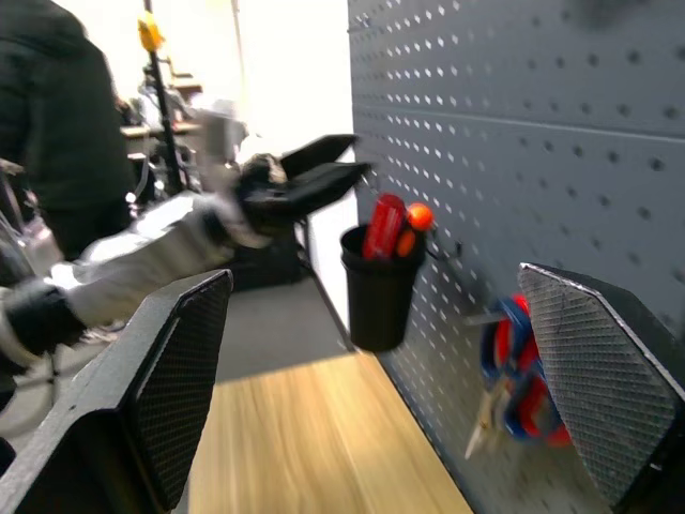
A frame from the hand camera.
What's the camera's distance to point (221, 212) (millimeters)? Roughly 349 millimeters from the viewpoint.
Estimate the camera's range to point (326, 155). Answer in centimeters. Point (326, 155) sits about 37.4 centimeters away.
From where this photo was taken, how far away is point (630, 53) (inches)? Its depth is about 8.1 inches.
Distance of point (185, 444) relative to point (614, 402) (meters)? It's about 0.073 meters.
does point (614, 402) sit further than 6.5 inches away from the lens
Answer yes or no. no
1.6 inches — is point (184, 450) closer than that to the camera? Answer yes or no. no
